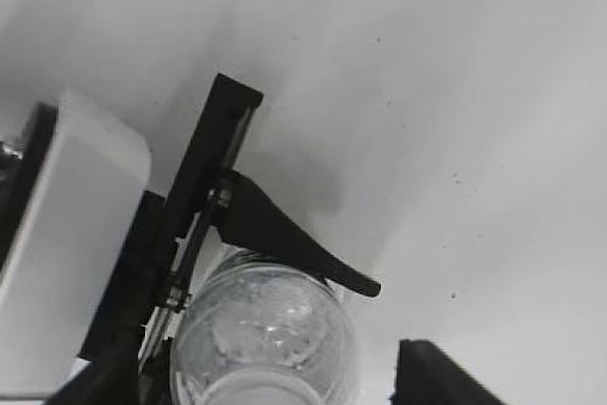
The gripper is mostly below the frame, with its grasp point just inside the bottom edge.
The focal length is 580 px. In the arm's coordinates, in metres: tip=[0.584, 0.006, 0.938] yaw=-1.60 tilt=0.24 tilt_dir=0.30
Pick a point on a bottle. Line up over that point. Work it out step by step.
Bottle: at (286, 312)
Going straight down, the gripper lands at: (268, 387)
Offset right in the image ≈ 0.002 m
Offset up in the image ≈ 0.000 m
Image right, in the arm's axes = (cos(yaw), sin(yaw)) = (cos(-1.60), sin(-1.60)) = (-0.029, -1.000)
Image up, in the arm's axes = (-sin(yaw), cos(yaw)) = (1.000, -0.029)
Move = offset right × image right + offset up × image up = 0.002 × (-0.029, -1.000) + 0.000 × (1.000, -0.029) = (0.000, -0.002) m
Goal = tip + move = (0.584, 0.006) + (0.000, -0.002) = (0.584, 0.004) m
Distance to move = √(0.000² + (-0.002)²) = 0.002 m
Lined up before moving (within 0.02 m)? 0.002 < 0.02, so yes
